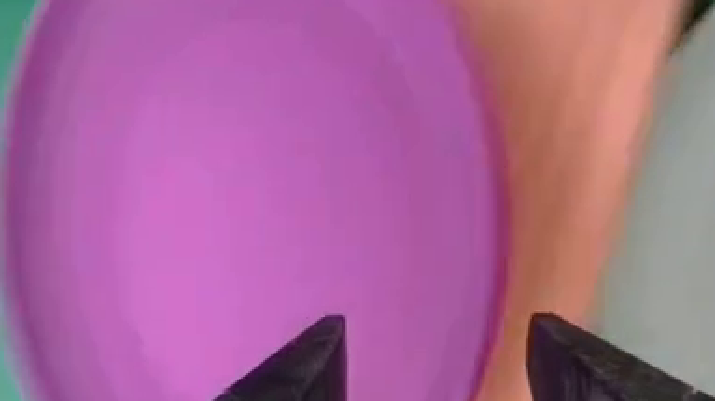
fingertips to the purple plate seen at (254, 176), full move in tool frame pls
No need to be exact.
=> 2 inches to the left, 0 inches up, 3 inches forward.
